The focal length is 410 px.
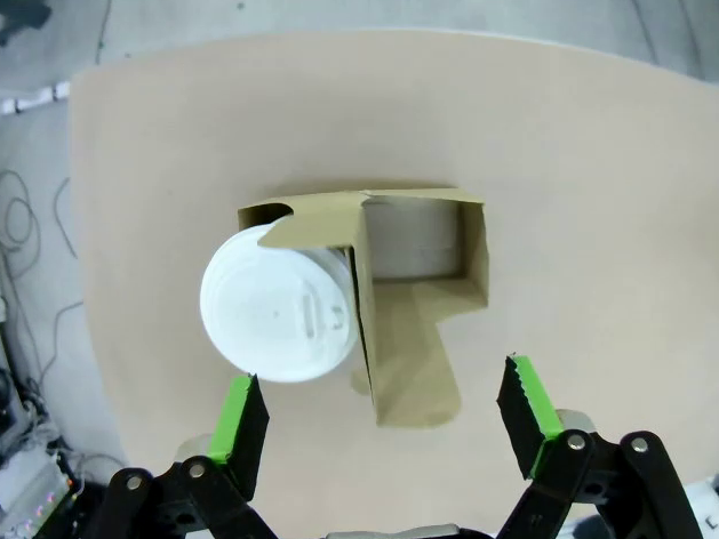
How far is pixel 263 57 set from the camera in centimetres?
34.5

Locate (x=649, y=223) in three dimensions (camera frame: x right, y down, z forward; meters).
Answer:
(0.315, -0.051, 0.371)

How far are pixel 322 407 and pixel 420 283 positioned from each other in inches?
6.61

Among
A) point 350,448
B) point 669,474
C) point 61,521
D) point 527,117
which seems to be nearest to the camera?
point 669,474

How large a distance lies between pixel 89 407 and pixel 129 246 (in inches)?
61.86

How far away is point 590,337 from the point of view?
15.80 inches

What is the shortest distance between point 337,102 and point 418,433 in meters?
0.35

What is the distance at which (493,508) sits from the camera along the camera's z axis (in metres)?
0.46

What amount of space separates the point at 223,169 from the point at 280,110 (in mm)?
77

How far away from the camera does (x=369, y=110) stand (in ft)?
1.17

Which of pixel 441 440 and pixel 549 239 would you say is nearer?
pixel 549 239

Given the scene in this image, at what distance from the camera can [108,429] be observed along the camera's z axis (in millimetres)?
1503

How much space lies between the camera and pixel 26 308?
138.1 cm

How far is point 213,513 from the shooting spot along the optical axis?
0.250 ft

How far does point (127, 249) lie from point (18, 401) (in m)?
1.75

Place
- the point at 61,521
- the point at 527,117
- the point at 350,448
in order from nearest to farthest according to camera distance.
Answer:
1. the point at 527,117
2. the point at 350,448
3. the point at 61,521

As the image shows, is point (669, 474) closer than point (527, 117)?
Yes

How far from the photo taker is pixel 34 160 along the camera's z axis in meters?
1.24

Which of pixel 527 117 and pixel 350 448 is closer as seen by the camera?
pixel 527 117

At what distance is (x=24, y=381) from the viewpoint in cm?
147.0

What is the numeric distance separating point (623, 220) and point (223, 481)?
17.05 inches

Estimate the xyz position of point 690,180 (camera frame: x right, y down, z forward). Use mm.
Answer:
(378, -102, 358)

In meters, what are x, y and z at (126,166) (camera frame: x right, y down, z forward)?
(-0.238, -0.106, 0.369)
